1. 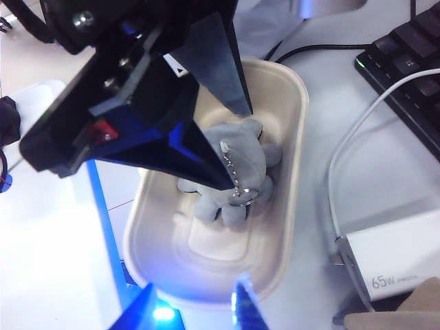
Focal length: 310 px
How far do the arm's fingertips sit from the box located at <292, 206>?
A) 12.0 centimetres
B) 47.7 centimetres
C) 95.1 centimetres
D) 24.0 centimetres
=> A)
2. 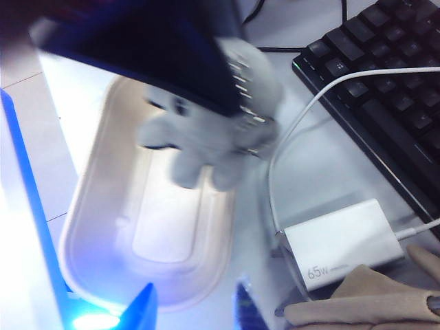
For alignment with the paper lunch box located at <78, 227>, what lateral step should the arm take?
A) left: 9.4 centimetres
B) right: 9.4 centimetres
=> A)
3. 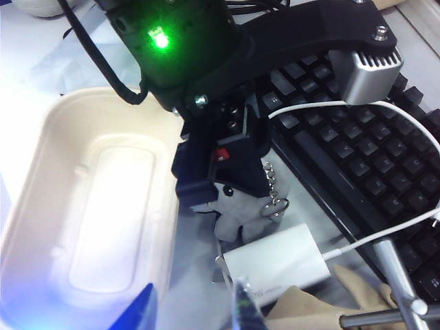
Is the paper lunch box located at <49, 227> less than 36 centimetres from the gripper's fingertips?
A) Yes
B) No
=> A)
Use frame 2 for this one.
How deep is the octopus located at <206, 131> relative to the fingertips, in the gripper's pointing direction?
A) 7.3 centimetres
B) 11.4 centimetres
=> A)
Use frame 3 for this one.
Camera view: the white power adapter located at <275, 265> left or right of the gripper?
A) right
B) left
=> A)
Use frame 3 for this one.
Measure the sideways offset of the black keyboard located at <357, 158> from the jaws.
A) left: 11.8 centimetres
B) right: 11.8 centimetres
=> B)
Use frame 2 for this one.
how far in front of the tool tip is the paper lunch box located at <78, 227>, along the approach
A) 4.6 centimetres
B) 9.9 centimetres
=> B)
